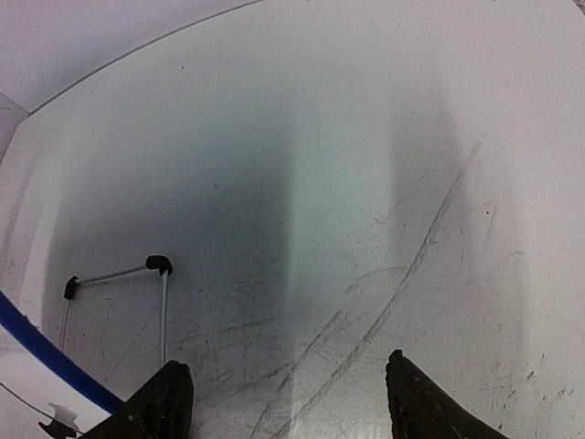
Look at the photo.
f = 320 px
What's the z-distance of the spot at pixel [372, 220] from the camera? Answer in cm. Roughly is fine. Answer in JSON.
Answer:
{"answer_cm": 19}
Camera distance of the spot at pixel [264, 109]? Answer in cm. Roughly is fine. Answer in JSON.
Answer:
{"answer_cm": 26}
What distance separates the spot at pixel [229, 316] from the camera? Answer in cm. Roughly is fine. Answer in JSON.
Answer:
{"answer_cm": 21}
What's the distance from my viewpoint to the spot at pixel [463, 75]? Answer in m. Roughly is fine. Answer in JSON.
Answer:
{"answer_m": 0.20}
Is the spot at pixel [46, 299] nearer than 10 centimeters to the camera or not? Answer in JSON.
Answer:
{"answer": false}
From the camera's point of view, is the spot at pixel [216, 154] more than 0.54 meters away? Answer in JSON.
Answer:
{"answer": false}
